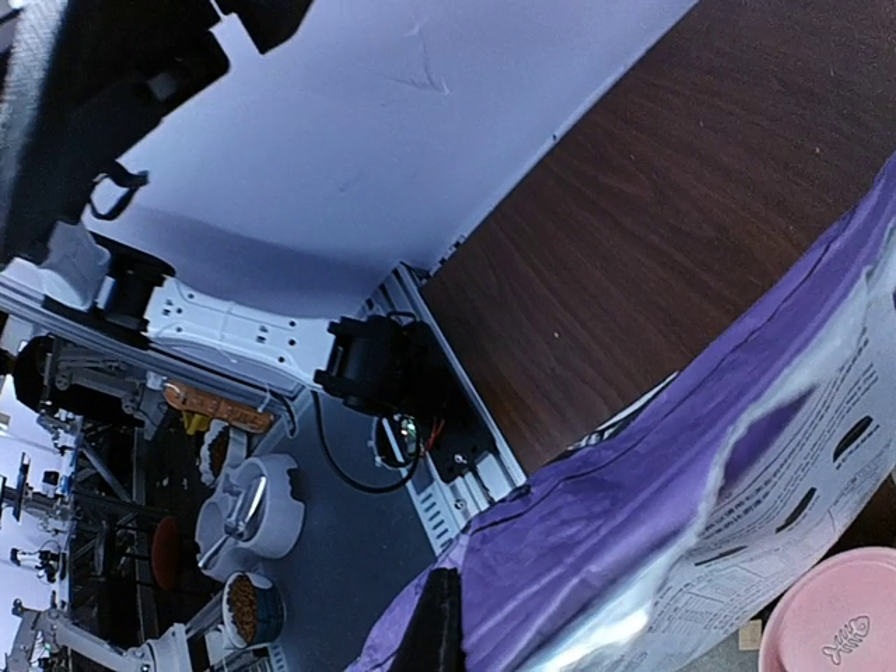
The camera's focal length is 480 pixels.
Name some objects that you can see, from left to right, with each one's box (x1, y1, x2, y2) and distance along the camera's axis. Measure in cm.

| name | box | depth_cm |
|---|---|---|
| white bowl | [195, 493, 259, 582] | 61.1 |
| metal scoop | [197, 475, 267, 570] | 61.6 |
| white bowl | [228, 455, 305, 559] | 58.6 |

